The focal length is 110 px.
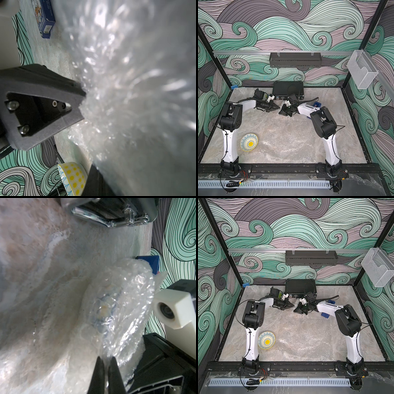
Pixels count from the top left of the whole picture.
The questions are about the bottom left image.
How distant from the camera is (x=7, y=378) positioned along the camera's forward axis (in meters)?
0.085

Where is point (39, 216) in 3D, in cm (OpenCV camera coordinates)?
(-4.7, -5.9, 9.2)

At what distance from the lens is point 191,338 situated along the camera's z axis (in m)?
0.108

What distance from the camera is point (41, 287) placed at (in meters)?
0.099

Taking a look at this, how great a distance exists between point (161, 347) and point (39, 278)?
0.161 meters

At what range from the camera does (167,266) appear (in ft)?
1.950

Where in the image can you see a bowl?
(102, 308)

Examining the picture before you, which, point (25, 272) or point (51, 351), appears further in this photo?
point (51, 351)

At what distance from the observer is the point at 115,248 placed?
20.7 centimetres

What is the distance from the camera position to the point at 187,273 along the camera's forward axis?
558 mm

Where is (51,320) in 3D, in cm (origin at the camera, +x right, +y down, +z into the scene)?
(-4.5, 2.3, 11.1)

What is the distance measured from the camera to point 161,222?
549 mm

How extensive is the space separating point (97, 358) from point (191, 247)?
69.3 centimetres

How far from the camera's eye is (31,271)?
0.092 m

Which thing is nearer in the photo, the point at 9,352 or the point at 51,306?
the point at 9,352

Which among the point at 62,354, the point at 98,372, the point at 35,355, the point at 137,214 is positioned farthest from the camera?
the point at 137,214

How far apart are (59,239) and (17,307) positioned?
0.220 feet

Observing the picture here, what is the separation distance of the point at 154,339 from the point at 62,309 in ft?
0.442
